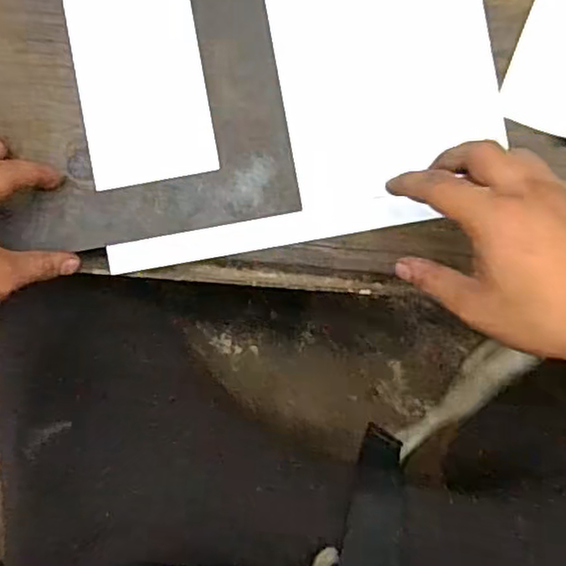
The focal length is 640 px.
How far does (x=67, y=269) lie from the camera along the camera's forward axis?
0.414 meters

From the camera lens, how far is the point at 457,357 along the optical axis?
75.7 cm

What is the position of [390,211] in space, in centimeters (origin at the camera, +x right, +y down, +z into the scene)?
(6.9, -4.7, 44.6)

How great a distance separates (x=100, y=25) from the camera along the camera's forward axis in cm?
42.6

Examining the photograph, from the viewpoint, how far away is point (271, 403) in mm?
738

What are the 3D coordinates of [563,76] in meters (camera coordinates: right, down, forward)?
(0.183, -0.137, 0.461)

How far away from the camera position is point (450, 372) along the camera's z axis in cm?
75.5

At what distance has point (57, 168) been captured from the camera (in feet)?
1.367

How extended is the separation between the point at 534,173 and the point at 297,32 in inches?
7.33

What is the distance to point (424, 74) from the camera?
18.00 inches

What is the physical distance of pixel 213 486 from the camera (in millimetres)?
707

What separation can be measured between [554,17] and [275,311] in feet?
1.320

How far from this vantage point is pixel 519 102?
46.1cm

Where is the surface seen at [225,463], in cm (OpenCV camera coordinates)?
(-6.9, 20.5, 71.7)

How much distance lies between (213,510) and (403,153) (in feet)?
1.494
